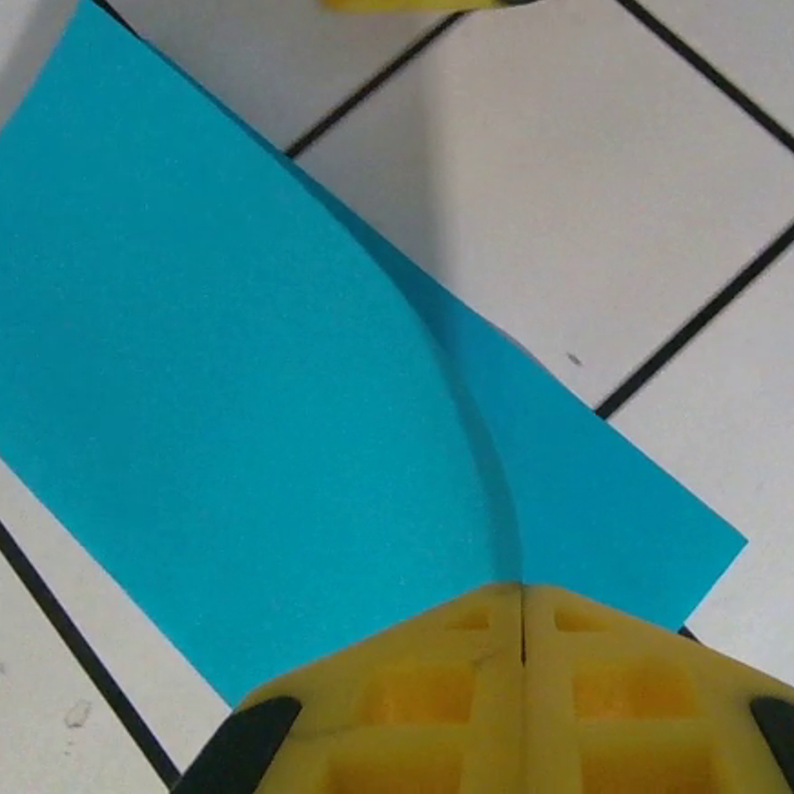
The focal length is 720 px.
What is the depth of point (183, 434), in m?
0.166
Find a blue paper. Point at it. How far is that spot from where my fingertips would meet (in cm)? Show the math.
Where the fingertips would meet: pixel (515, 623), depth ~ 9.4 cm
Blue paper: pixel (173, 339), depth ~ 17.1 cm
Forward = object depth - fingertip depth = 17.1 - 9.4 = 7.7 cm
Right of the fingertips ~ -8.0 cm
Down from the fingertips ~ -3.9 cm
Distance = sqrt(forward**2 + right**2 + down**2) = sqrt(7.7**2 + (-8.0)**2 + (-3.9)**2) = 11.8 cm
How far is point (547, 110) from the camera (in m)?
0.179
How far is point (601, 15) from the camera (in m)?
0.183
